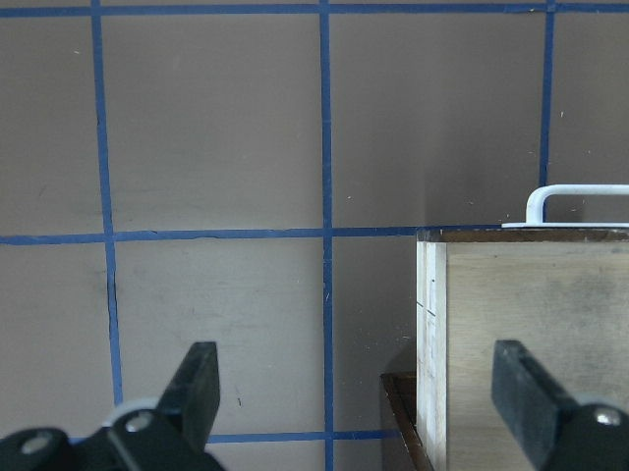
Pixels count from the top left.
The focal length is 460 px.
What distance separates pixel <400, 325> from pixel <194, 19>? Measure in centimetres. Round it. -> roughly 40 centimetres
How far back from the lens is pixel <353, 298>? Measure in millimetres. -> roughly 514 millimetres
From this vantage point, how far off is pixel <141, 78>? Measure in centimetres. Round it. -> roughly 48 centimetres
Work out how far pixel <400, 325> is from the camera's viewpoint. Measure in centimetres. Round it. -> roughly 52 centimetres
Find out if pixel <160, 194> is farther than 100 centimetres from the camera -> nope
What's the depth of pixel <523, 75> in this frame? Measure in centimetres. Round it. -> roughly 49 centimetres
